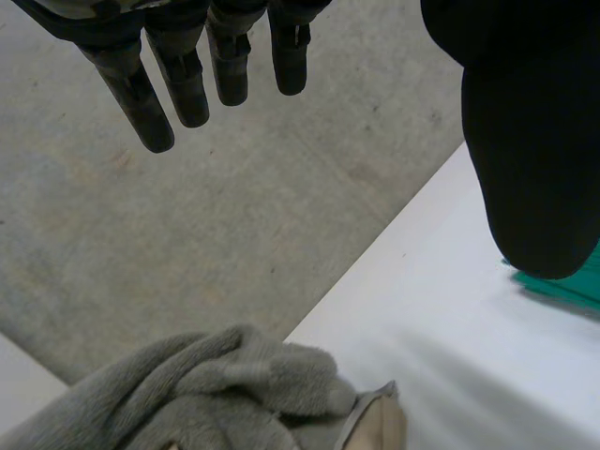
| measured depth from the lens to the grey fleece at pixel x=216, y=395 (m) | 0.290 |
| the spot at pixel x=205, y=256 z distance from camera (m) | 0.629 |
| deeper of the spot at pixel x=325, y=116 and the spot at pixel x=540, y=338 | spot at pixel x=325, y=116 |
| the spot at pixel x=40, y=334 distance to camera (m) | 0.584 |
